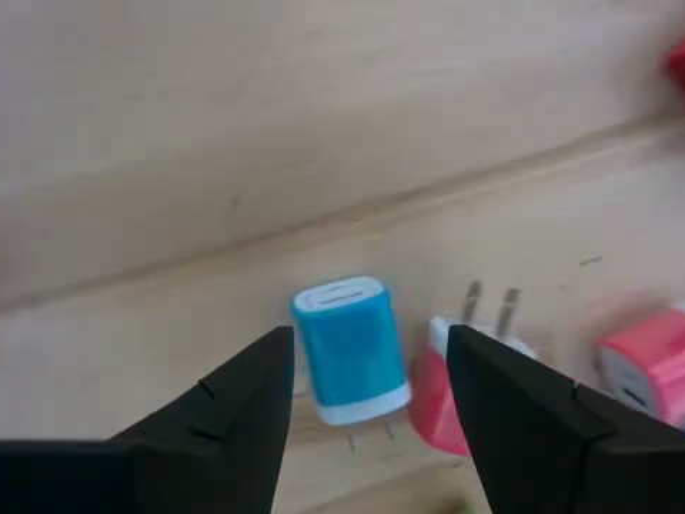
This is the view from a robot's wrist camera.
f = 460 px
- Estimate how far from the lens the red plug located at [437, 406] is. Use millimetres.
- I'd say 137 millimetres.
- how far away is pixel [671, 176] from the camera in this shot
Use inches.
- That's 6.2 inches.
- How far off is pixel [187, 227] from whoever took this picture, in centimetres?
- 13.8 centimetres, roughly.
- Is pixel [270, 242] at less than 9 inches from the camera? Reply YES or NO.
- YES
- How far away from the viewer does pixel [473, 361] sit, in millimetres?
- I'd estimate 91 millimetres.
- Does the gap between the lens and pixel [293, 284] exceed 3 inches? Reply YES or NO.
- YES
